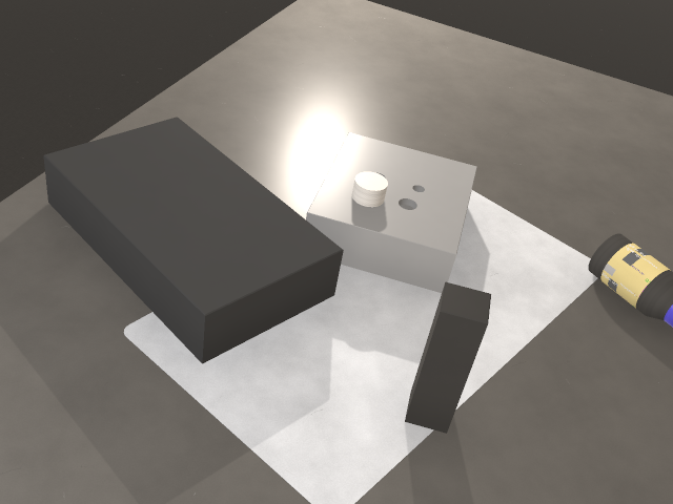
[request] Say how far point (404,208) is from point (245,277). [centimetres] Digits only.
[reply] 18.1
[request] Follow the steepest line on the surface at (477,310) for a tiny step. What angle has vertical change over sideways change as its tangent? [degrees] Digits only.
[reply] 0
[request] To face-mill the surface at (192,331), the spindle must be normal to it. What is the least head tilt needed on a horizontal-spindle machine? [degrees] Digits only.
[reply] 0
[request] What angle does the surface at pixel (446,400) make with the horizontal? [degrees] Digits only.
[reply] 90
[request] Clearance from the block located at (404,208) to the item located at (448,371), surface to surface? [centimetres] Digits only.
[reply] 11.7
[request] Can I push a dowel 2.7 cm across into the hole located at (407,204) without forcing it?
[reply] no
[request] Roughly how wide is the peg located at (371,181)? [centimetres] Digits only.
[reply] 2.8
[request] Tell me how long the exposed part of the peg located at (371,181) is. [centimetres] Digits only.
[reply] 1.7
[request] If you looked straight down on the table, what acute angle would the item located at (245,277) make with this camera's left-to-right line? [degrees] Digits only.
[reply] 47
